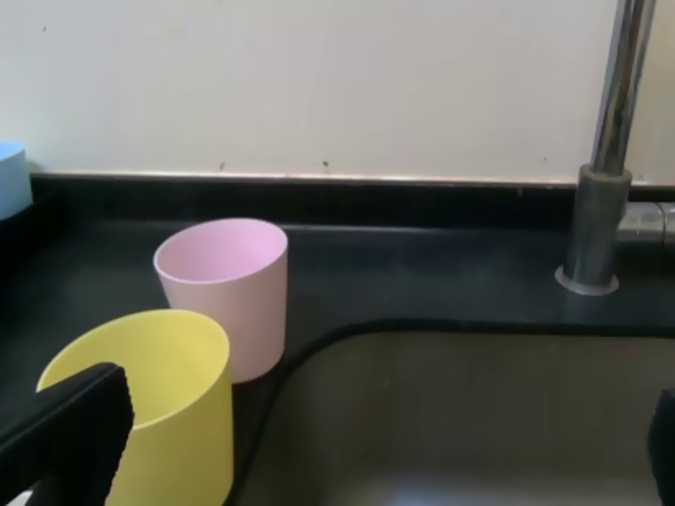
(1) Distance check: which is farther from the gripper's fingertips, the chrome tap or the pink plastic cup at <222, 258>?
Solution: the chrome tap
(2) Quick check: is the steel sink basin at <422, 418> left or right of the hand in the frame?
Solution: right
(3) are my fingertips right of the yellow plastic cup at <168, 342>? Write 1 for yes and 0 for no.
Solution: 1
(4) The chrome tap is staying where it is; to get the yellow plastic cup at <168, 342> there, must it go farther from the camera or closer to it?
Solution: farther
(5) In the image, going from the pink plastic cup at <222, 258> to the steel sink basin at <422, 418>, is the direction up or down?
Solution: down
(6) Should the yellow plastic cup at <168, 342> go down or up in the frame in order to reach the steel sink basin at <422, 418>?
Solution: down
